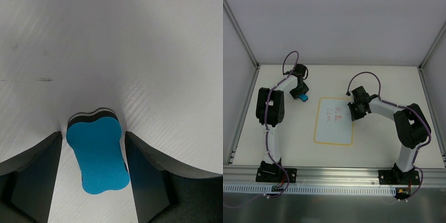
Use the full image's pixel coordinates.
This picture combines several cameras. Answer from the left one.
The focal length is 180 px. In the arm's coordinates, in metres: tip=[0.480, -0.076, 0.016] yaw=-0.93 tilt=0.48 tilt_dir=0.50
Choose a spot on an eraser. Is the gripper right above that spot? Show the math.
Eraser: pixel (98, 153)
Spot straight below the gripper: (92, 135)
Offset right in the image: about 0.003 m
Offset up in the image: about -0.007 m
Image right, in the arm's axes = (cos(yaw), sin(yaw)) = (cos(-0.93), sin(-0.93)) = (0.598, -0.802)
Image up, in the arm's axes = (-sin(yaw), cos(yaw)) = (0.802, 0.598)
Move = offset right * image right + offset up * image up = 0.003 * (0.598, -0.802) + (-0.007) * (0.802, 0.598) = (-0.004, -0.007) m
Target = tip + move = (0.480, -0.076) + (-0.004, -0.007) = (0.476, -0.083) m
Distance to move = sqrt((-0.004)^2 + (-0.007)^2) = 0.008 m
Lined up (within 0.02 m)? 0.008 < 0.02, so yes
